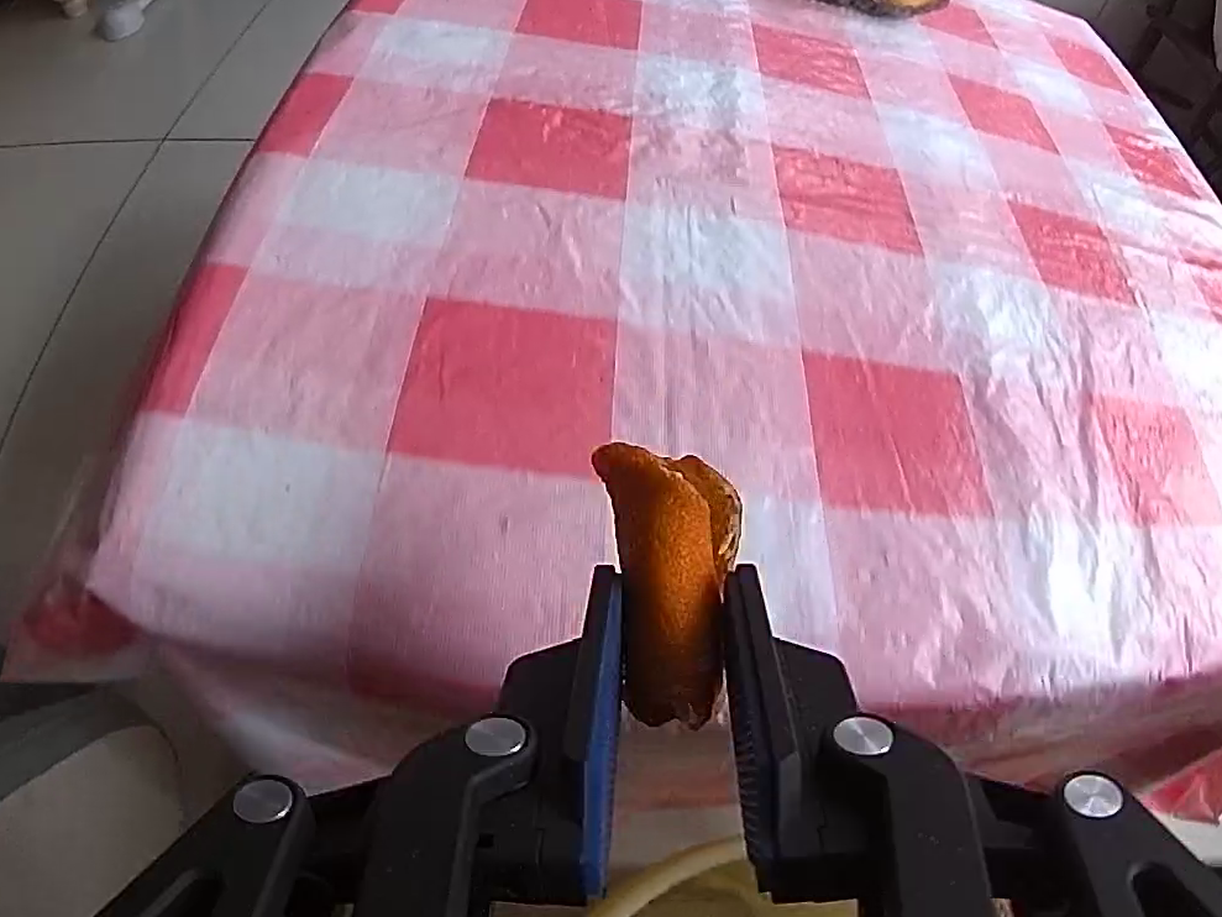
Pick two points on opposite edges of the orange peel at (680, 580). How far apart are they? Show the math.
Actual size ≈ 4.5 cm
Opposite edges: (663, 456), (700, 724)
Size in pixels = √((700 − 663)² + (724 − 456)²) = 271 px
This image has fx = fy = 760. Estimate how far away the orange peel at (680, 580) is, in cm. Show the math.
Distance from the camera = focal length × actual size / size in pixels = 760 × 4.5 / 271 = 12.6 cm
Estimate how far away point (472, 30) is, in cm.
30.7
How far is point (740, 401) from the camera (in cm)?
21.6
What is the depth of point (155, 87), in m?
0.90
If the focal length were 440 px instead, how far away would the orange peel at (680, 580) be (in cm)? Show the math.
Distance from the camera = focal length × actual size / size in pixels = 440 × 4.5 / 271 = 7.3 cm
